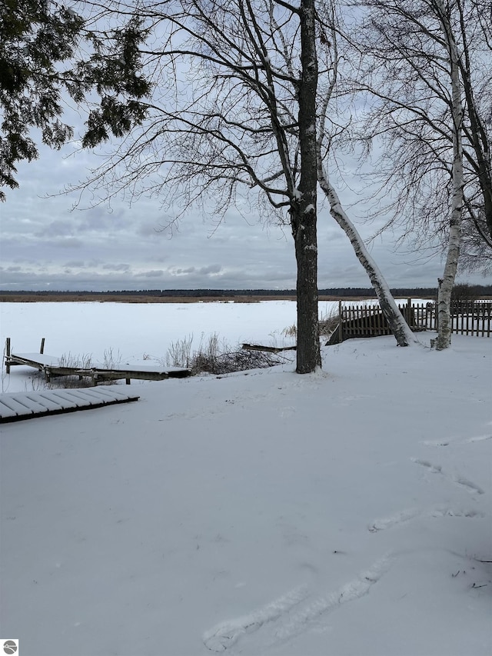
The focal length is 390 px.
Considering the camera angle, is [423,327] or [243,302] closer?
[423,327]

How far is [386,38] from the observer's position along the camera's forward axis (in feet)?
34.5

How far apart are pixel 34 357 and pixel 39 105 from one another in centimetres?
1133

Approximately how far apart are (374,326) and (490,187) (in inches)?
253

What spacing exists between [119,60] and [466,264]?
22232 millimetres

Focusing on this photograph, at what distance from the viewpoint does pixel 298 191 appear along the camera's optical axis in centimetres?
741

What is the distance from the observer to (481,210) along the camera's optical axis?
49.1ft

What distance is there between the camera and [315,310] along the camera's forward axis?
7594mm

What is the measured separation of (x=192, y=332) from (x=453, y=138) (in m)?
15.0

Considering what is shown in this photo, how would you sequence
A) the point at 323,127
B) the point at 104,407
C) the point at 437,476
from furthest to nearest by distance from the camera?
1. the point at 323,127
2. the point at 104,407
3. the point at 437,476

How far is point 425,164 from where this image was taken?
12.4m

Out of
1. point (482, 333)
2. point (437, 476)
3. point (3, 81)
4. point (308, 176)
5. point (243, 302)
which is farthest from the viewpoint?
point (243, 302)

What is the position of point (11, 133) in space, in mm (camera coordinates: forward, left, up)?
(5387, 3231, 2676)

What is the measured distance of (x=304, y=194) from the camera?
7.36 meters

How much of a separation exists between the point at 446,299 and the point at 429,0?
756 centimetres

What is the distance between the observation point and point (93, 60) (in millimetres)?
5281

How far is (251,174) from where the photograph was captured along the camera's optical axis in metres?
7.53

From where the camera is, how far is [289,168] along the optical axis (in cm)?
786

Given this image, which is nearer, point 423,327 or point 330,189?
point 330,189

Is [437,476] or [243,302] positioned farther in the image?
[243,302]

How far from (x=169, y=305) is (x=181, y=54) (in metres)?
50.6

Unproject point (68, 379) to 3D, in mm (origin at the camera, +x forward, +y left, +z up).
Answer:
(14039, 6354, -1847)

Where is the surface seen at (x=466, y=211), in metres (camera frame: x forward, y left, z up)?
(14.12, -7.95, 4.19)
